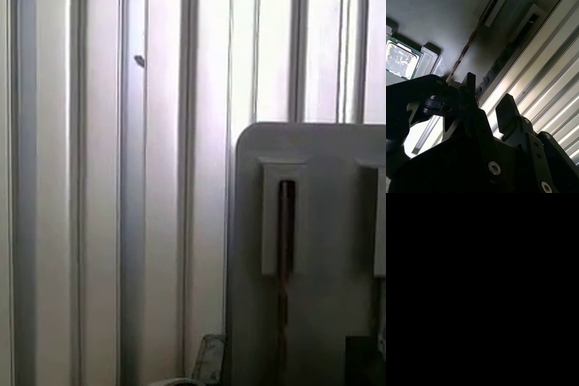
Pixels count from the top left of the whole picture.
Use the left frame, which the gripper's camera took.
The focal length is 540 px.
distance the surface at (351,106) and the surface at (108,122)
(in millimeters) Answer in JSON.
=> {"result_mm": 88}
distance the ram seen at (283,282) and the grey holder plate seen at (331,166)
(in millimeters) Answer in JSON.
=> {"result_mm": 44}
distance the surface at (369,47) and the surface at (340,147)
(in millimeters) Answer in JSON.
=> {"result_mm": 39}
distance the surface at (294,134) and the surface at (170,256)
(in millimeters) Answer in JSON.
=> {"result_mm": 64}
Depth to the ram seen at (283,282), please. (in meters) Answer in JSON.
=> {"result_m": 0.187}
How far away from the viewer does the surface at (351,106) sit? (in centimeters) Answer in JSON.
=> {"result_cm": 19.0}
